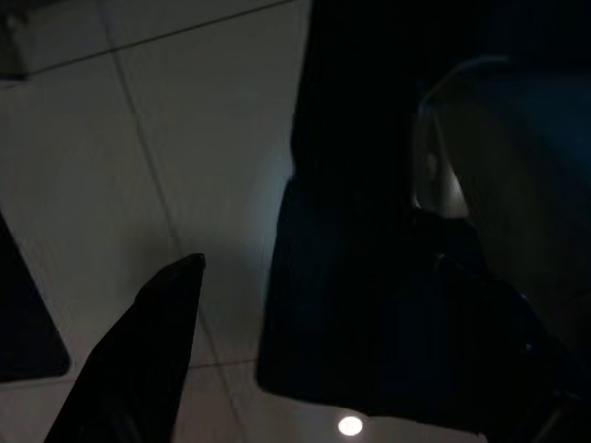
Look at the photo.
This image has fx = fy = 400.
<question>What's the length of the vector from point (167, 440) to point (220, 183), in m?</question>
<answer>0.585 m.</answer>
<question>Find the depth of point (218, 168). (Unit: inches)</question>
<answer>25.2 in.</answer>
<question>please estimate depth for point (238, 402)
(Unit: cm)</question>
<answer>82.2 cm.</answer>
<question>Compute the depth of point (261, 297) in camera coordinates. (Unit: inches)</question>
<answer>28.5 in.</answer>
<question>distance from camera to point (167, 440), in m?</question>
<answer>0.082 m.</answer>
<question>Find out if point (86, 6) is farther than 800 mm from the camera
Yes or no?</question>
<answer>No.</answer>
